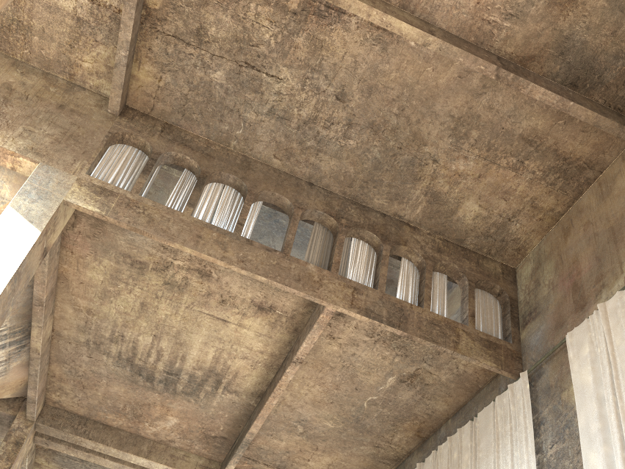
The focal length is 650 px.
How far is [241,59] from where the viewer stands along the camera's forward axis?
1108cm

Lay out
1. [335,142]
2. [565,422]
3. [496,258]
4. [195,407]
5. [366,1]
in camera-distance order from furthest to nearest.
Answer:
[195,407], [496,258], [335,142], [366,1], [565,422]

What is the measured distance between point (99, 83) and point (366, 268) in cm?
572

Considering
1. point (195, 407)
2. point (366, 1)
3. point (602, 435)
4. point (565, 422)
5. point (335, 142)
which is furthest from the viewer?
point (195, 407)

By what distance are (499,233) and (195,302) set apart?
5.84 metres

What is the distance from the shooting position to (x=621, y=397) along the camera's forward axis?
26.5ft

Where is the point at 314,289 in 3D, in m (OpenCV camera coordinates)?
(0.04, 0.89, 10.48)

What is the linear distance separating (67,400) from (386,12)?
35.6 feet

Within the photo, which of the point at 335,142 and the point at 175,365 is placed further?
the point at 175,365

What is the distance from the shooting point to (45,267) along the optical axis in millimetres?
10949

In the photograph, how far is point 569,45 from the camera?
33.3 feet

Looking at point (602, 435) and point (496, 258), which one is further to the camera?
point (496, 258)

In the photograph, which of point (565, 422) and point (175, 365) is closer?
point (565, 422)

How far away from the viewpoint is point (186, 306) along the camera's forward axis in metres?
11.8

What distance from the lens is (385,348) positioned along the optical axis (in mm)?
11747

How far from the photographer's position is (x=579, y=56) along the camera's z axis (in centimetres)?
1023

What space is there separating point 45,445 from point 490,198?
1186 centimetres

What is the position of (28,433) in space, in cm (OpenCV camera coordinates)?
(-659, 455, 1426)

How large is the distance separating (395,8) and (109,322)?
758 cm

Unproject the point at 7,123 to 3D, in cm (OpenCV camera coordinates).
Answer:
(-484, -175, 1054)

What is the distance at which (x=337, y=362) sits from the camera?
1220 cm

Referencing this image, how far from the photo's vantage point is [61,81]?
11.7m

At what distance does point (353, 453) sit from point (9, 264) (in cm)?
878
